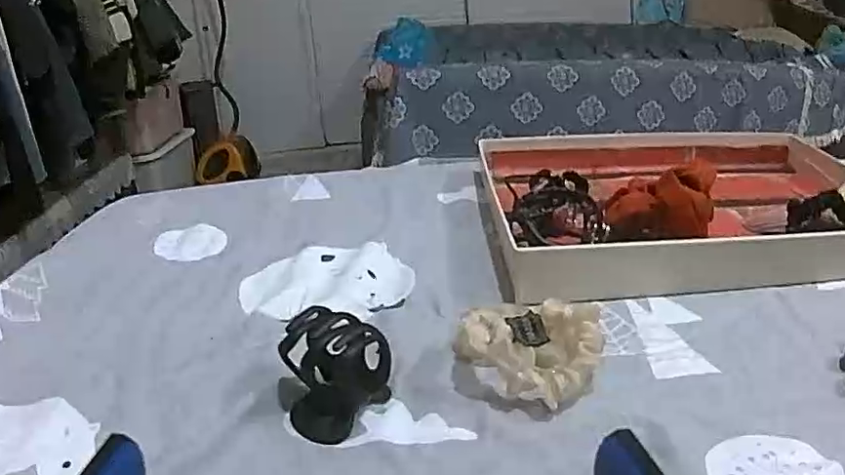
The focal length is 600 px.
Quick check: width of the cream scrunchie at (529, 353)?
Answer: Approximately 66 mm.
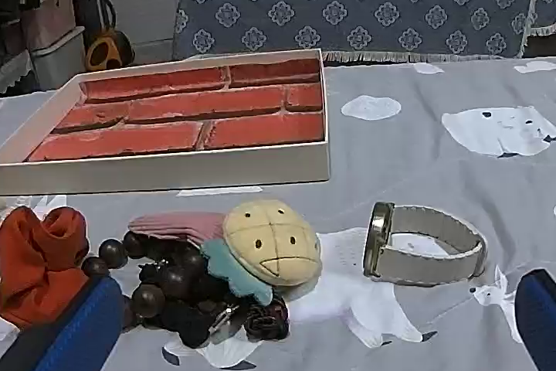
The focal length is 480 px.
Quick check: width of the yellow plush charm at (272, 243)?
Answer: Approximately 63 mm.
